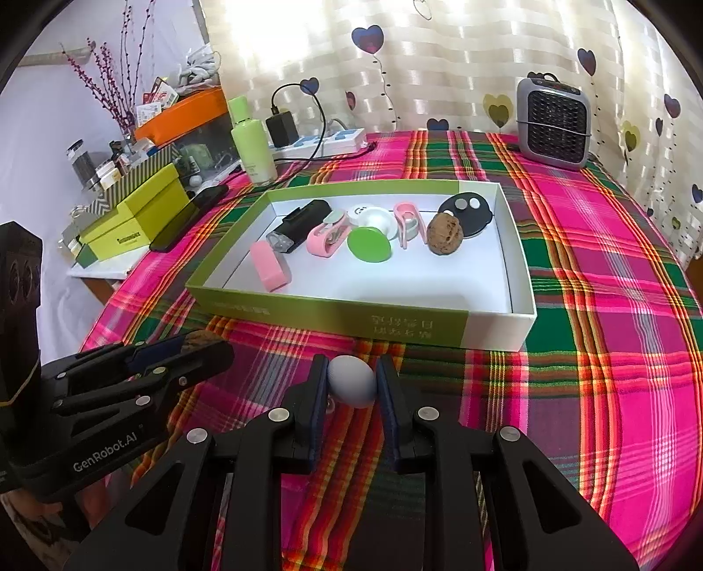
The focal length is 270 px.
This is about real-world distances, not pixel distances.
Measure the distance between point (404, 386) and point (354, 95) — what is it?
565 millimetres

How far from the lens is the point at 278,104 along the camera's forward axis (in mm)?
505

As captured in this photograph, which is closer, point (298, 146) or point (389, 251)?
point (389, 251)

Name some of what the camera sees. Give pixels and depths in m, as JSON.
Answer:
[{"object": "black cylinder", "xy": [303, 224], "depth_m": 0.240}, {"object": "pink bar", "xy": [270, 265], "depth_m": 0.200}, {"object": "black oval disc", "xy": [470, 211], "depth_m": 0.197}, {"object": "pink tape dispenser", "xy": [327, 237], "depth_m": 0.218}, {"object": "green round cap", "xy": [368, 243], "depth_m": 0.197}, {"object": "pink clip", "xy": [406, 222], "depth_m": 0.211}]

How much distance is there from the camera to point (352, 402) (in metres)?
0.108

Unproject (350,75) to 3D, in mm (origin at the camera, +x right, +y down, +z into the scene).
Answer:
(3, -445, 415)

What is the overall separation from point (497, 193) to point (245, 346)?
23.9 cm

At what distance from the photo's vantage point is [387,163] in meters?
0.344

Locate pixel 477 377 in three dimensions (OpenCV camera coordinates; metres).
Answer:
(0.071, 0.046, 0.132)

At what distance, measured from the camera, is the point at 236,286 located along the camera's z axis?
22.7 cm

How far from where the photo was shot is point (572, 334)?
12.9cm

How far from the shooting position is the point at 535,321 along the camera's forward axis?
0.470 feet

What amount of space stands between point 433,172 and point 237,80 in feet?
1.698

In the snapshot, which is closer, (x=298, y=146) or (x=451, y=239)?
(x=451, y=239)

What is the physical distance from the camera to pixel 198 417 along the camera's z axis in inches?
5.87

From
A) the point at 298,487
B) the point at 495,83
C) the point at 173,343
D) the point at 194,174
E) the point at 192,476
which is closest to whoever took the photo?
the point at 192,476

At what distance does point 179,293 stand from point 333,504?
0.250m

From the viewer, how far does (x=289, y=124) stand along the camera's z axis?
429 mm
